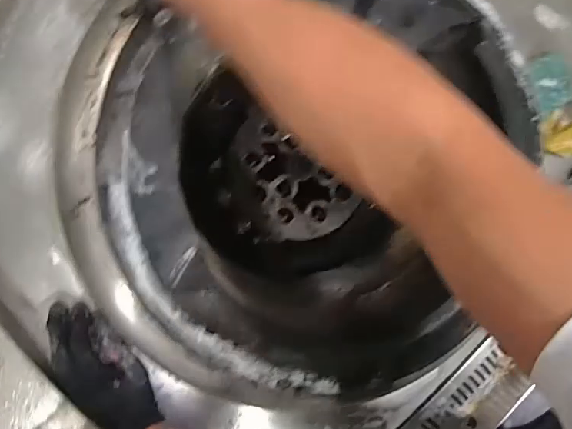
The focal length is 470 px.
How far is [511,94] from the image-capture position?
42.3 cm

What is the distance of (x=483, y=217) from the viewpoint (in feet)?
0.582

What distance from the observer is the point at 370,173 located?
231 mm

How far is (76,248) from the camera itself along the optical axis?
411 millimetres

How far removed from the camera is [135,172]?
385 mm

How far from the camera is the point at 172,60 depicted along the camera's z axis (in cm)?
39.8

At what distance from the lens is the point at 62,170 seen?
1.275 ft

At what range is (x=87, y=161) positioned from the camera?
376 mm
